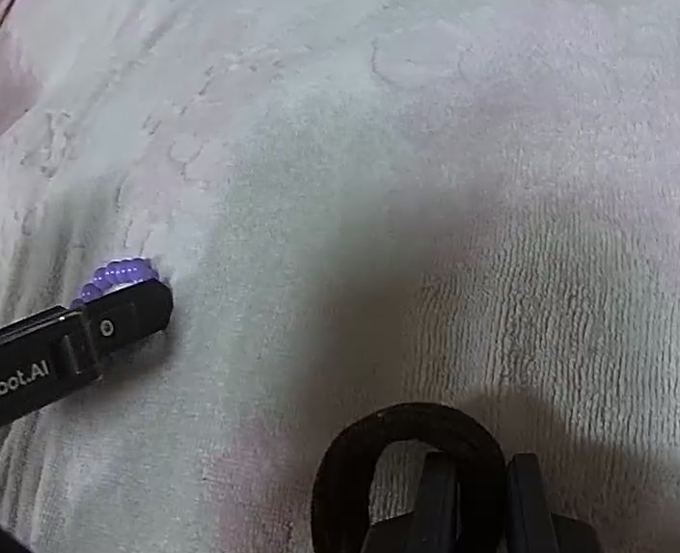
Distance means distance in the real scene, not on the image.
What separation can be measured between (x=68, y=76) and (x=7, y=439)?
0.40 meters

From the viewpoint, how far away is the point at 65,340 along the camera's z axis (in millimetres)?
166

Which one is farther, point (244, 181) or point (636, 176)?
point (244, 181)

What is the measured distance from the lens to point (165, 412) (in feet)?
0.62

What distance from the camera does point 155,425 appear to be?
0.617 ft

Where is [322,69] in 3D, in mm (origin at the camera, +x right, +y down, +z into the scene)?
(-10, -90, 249)

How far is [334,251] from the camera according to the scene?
0.607ft

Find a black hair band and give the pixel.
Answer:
[358, 456]

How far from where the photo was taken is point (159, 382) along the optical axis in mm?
197

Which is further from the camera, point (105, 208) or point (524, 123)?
point (105, 208)

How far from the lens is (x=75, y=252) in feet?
0.93

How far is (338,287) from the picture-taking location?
0.18 m

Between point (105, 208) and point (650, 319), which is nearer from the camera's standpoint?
point (650, 319)

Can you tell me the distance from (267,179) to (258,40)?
4.92 inches

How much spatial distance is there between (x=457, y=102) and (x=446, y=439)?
0.12 m

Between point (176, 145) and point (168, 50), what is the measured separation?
0.14 metres

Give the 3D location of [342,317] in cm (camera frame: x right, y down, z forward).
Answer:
(0.1, 1.2, 16.9)

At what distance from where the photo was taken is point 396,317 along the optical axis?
16.1cm
